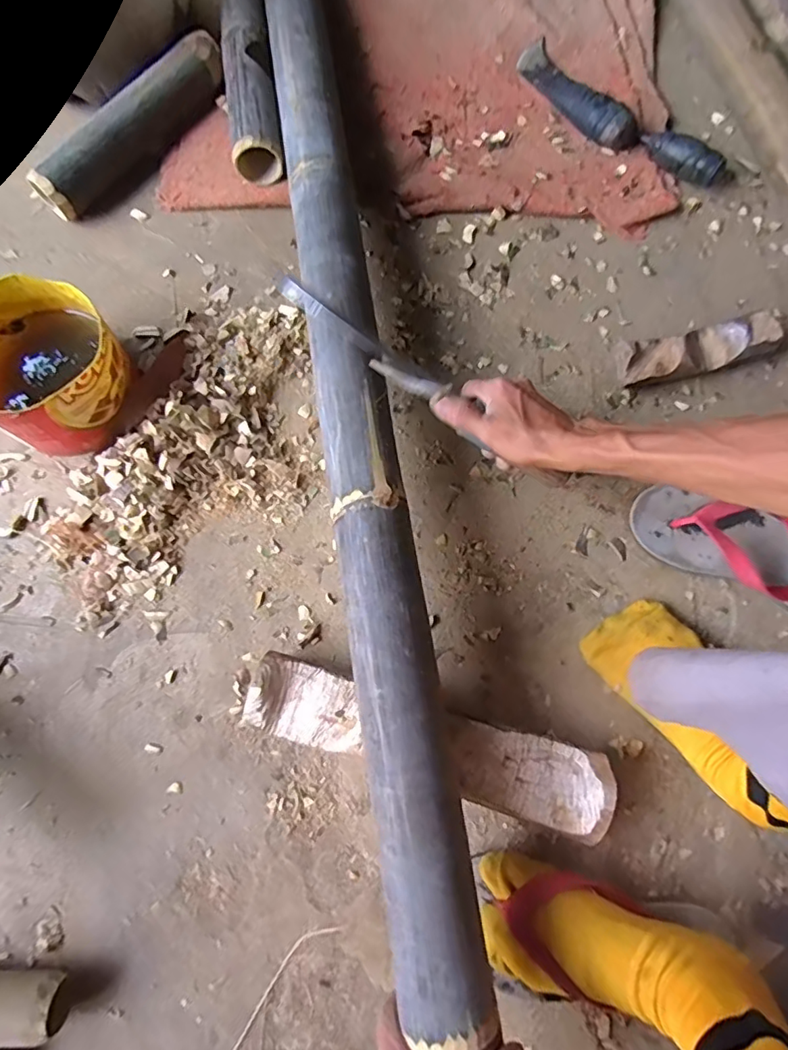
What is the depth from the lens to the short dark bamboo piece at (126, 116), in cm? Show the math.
Opposite edges: (43, 200), (219, 52)
True size across the view ≈ 27.1 cm
Apparent size = sqrt((219 - 43)^2 + (200 - 52)^2) = 230 px
Focal length ≈ 540 px
Depth = focal length * true size / apparent size = 540 * 27.1 / 230 = 63.6 cm
